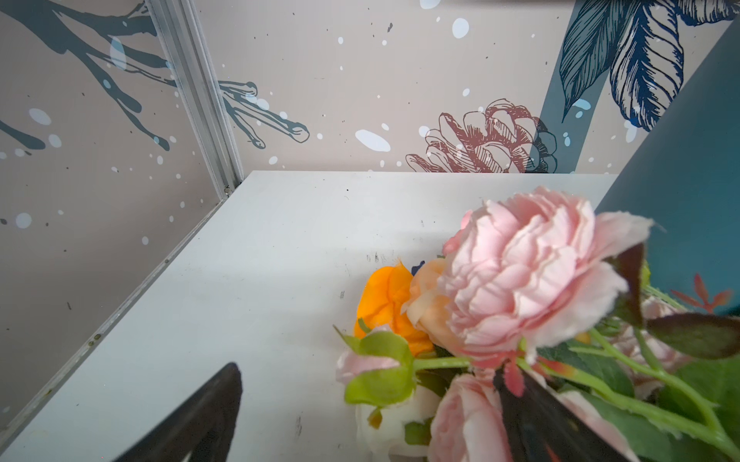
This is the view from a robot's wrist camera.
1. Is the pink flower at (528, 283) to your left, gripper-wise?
no
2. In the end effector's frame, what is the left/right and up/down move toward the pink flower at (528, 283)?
right: 62 mm and up: 25 mm
